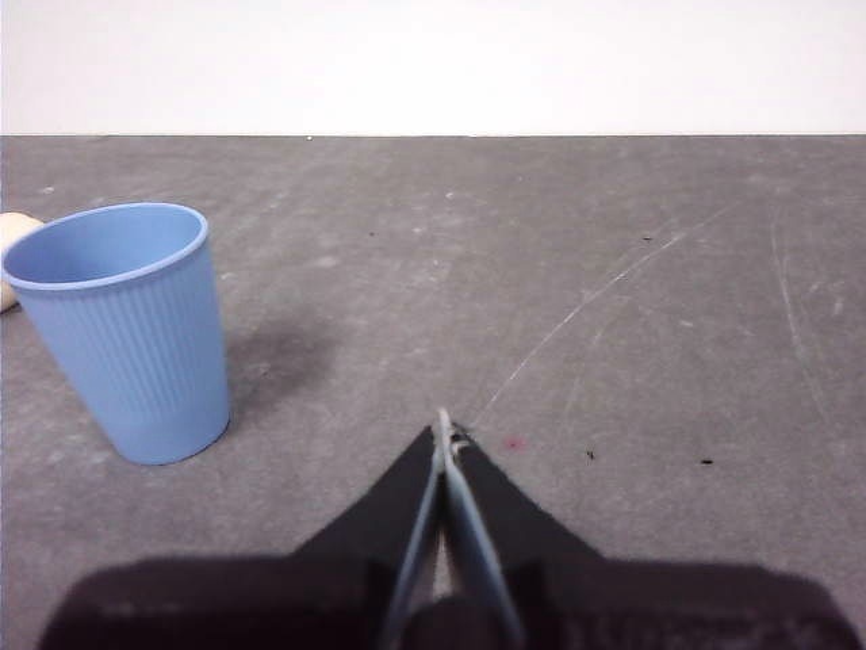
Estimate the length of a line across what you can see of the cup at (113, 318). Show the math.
Physical size: about 12.0 cm
Edge pixels: (98, 207), (133, 462)
Apparent size = sqrt((133 - 98)^2 + (462 - 207)^2) = 257 px
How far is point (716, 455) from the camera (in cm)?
28.3
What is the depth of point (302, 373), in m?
0.349
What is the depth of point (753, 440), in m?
0.290
